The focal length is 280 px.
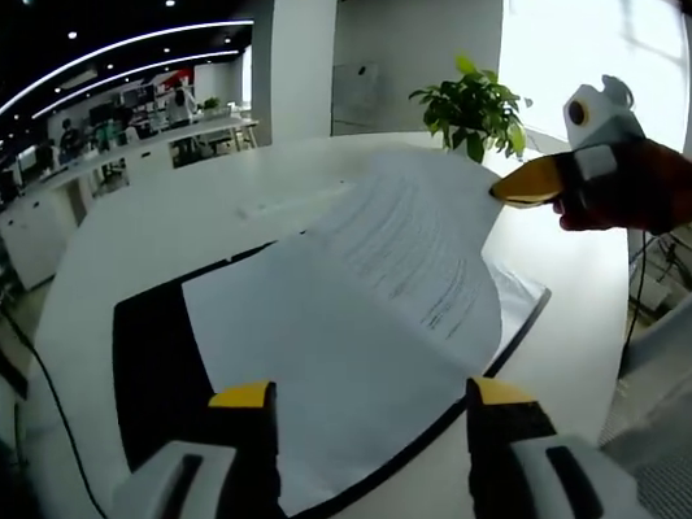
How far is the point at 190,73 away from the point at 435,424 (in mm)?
7813

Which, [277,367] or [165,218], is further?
[165,218]

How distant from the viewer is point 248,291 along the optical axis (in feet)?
0.978

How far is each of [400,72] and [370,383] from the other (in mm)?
3217

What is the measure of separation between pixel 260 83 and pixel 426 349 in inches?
120.55

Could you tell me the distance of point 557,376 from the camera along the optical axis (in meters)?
0.189

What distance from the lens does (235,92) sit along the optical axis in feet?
19.315

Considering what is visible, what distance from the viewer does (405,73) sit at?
2.461 metres

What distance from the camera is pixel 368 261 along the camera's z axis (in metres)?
0.326

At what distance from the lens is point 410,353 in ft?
0.736

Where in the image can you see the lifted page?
(420, 245)

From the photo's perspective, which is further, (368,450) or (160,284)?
(160,284)

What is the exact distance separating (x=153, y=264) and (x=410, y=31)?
127.68 inches

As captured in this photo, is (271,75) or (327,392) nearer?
(327,392)

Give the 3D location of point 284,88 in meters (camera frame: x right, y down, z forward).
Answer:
(-0.657, -1.721, 2.350)

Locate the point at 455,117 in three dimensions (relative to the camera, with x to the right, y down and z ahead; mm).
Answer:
(329, -444, 719)

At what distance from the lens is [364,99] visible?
9.607 ft

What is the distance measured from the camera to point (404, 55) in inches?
93.33
